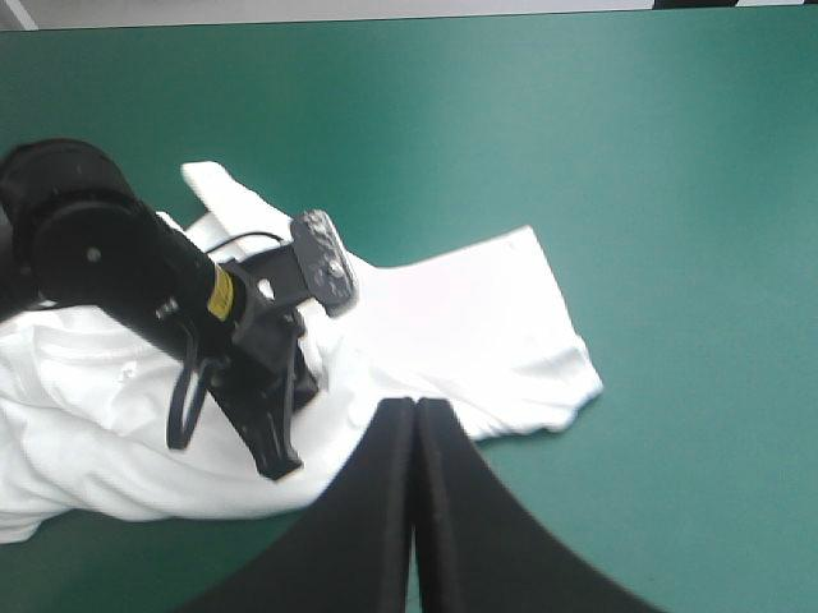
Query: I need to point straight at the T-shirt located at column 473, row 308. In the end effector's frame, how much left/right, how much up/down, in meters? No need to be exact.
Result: right by 0.05, down by 0.13
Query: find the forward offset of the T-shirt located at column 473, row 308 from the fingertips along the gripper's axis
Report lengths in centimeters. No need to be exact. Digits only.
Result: 37
